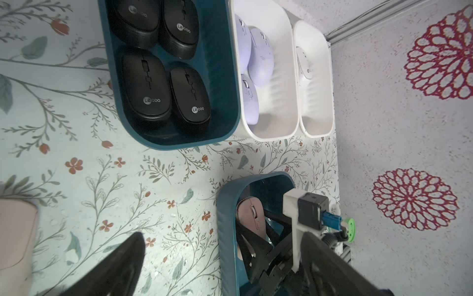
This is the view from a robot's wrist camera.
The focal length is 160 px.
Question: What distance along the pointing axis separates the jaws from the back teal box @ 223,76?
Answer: 222 mm

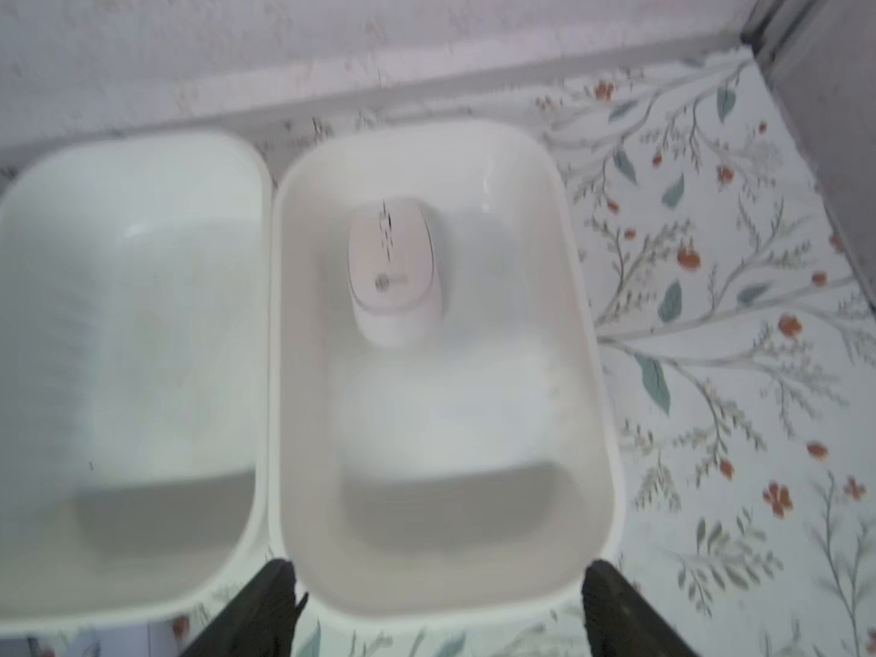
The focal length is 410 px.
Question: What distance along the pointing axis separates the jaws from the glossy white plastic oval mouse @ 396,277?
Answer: 182 mm

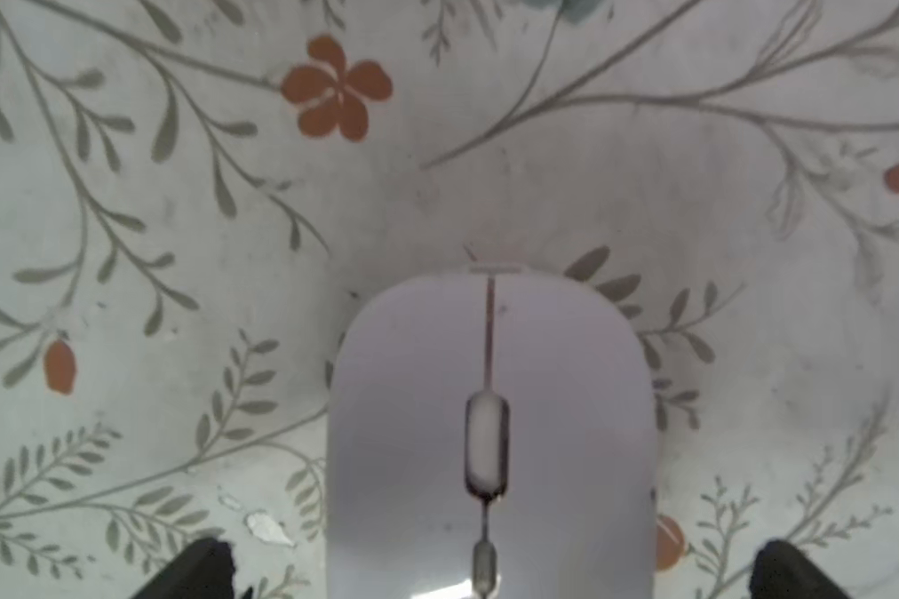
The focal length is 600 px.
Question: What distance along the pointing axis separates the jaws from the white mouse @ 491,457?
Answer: 8 mm

